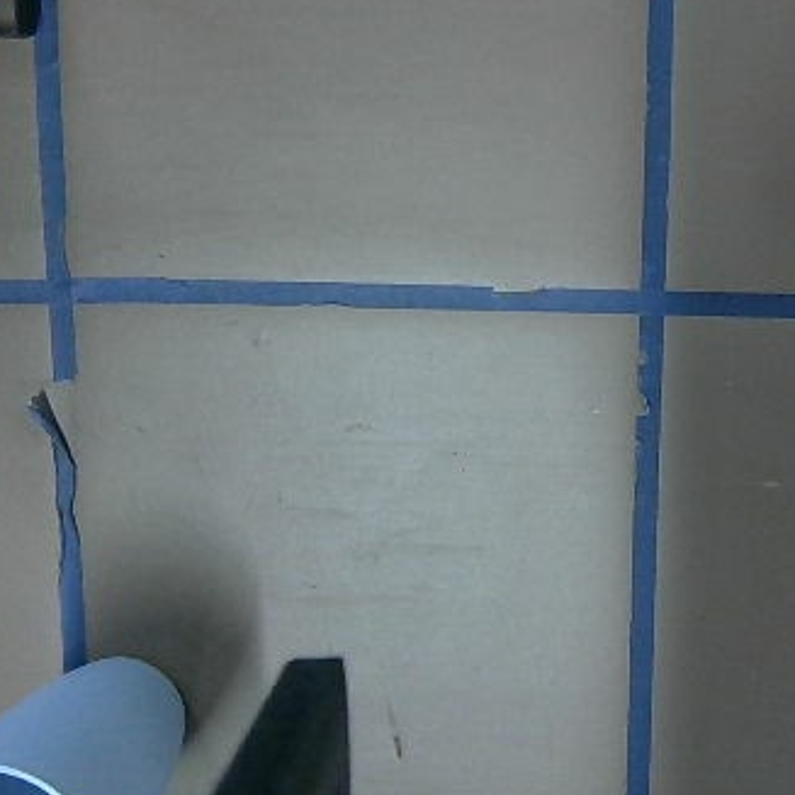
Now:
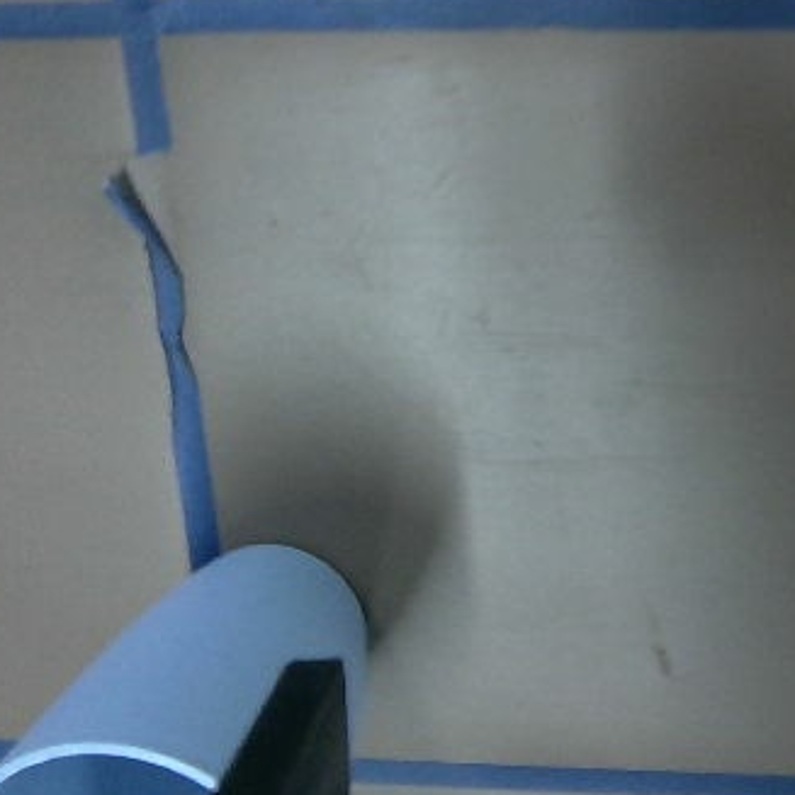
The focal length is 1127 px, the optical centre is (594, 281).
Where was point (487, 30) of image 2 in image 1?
[288, 307]
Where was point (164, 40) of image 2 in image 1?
[77, 306]
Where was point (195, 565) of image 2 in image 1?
[67, 670]
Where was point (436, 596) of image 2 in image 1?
[240, 698]
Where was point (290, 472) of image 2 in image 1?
[140, 603]
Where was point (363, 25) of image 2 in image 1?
[208, 301]
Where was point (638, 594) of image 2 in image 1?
[383, 697]
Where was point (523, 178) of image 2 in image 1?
[309, 402]
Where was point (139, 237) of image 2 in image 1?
[48, 437]
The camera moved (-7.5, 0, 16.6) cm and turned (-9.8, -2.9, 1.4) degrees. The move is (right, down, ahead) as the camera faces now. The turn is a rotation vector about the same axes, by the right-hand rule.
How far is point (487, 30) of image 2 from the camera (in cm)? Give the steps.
Same point in image 1: (288, 307)
Lens distortion: small
Without the rotation = (288, 307) rotated by (9.8, 2.9, -1.4) degrees = (344, 121)
Disparity in x = 344 - 487 = -143 px
Pixels from centre = 344 - 594 = -250 px
Depth = (focal length * move right - pixels from centre * move ahead) / disparity = (1127 * (-7.5) - (-250) * 16.6) / (-143) = (-8452.5 - (-4150)) / (-143) = -4302.5 / (-143) = 30.1 cm
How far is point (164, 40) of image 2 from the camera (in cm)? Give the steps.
Same point in image 1: (77, 306)
Lens distortion: small
Without the rotation = (77, 306) rotated by (9.8, 2.9, -1.4) degrees = (138, 125)
Disparity in y = 125 - 40 = 85 px
Pixels from centre = 125 - 281 = -156 px
Depth = (focal length * move down - pixels from centre * move ahead) / disparity = (1127 * 0 - (-156) * 16.6) / 85 = (0 - (-2589.6)) / 85 = 2589.6 / 85 = 30.5 cm
